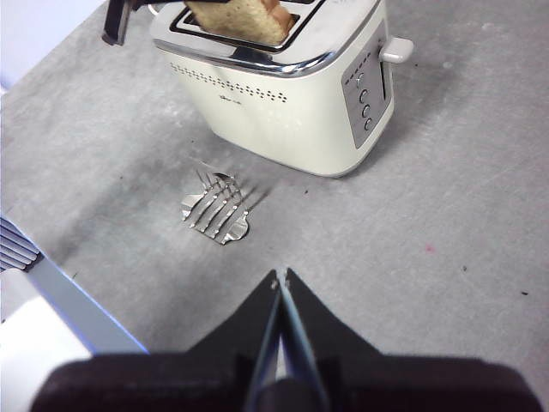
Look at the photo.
Q1. left/right distance from the fingertips to the toaster
A1. right by 2.2 centimetres

Q2. Forward distance along the tool axis, fingertips to the toaster?
A2. approx. 26.3 centimetres

